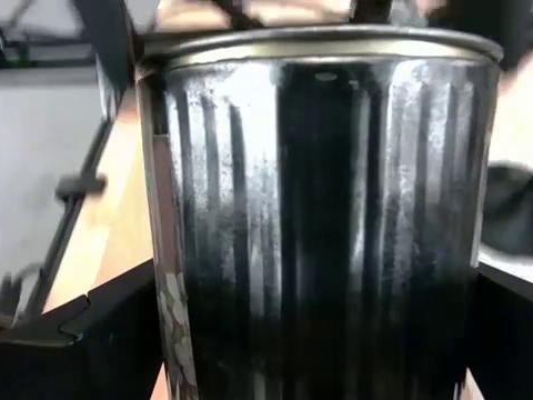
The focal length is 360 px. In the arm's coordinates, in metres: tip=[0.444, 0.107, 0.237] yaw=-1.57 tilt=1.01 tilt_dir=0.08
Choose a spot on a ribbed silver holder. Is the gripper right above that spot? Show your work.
Ribbed silver holder: pixel (319, 200)
Going straight down, the gripper lands at: (305, 263)
Offset right in the image ~ 0.004 m
Offset up in the image ~ -0.013 m (measured parallel to the ground, though from here the point appears above the landing spot)
Image right, in the arm's axes = (cos(yaw), sin(yaw)) = (cos(-1.57), sin(-1.57)) = (0.001, -1.000)
Image up, in the arm's axes = (-sin(yaw), cos(yaw)) = (1.000, 0.001)
Move = offset right * image right + offset up * image up = 0.004 * (0.001, -1.000) + (-0.013) * (1.000, 0.001) = (-0.013, -0.004) m
Target = tip + move = (0.444, 0.107) + (-0.013, -0.004) = (0.431, 0.103) m
Distance to move = sqrt((-0.013)**2 + (-0.004)**2) = 0.014 m
Lined up (within 0.02 m)? 0.014 < 0.02, so yes
